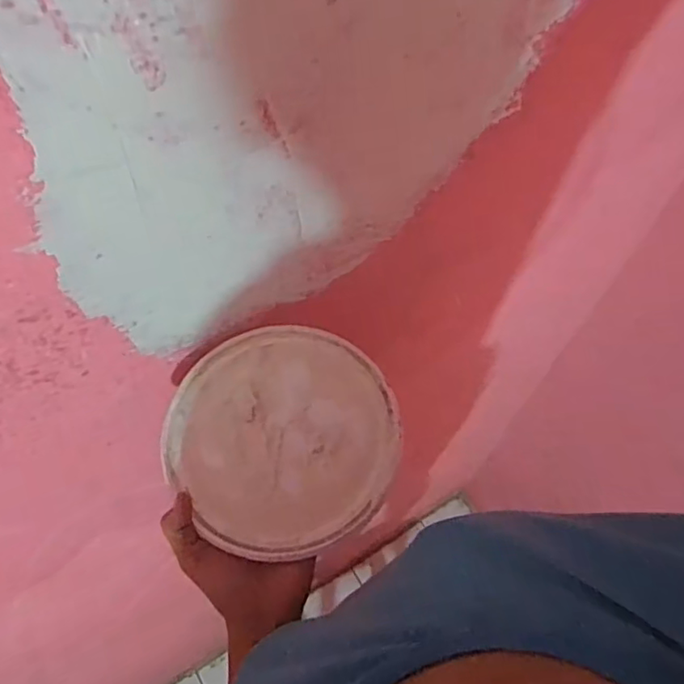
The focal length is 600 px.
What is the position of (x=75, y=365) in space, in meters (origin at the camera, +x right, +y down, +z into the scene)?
(-0.192, 0.017, 0.433)

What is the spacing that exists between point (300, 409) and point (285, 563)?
0.375 ft

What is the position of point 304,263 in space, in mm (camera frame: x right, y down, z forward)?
(-31, -65, 500)

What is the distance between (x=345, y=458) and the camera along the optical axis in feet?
1.490

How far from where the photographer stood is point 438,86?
405mm

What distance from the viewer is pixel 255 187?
39.0cm

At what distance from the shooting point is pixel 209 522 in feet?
1.406

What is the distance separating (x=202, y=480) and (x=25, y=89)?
284 millimetres

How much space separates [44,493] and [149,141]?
399 mm

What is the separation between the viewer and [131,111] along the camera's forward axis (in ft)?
0.987

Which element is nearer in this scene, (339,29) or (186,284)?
(339,29)

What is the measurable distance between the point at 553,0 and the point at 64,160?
12.88 inches

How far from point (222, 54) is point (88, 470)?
423 millimetres

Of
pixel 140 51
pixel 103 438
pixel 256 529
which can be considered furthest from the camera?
pixel 103 438

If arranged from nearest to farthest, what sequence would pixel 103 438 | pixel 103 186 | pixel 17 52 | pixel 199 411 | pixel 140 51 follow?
pixel 17 52, pixel 140 51, pixel 103 186, pixel 199 411, pixel 103 438

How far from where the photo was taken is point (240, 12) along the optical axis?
0.291m

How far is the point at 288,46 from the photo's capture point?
1.053 feet

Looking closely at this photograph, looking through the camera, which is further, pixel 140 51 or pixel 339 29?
pixel 339 29

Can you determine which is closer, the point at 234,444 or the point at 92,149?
the point at 92,149

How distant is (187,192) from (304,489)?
225mm

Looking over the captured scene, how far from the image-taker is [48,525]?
0.635 metres

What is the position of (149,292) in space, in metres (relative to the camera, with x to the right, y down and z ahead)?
(-0.133, -0.034, 0.415)

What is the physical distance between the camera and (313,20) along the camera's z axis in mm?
316
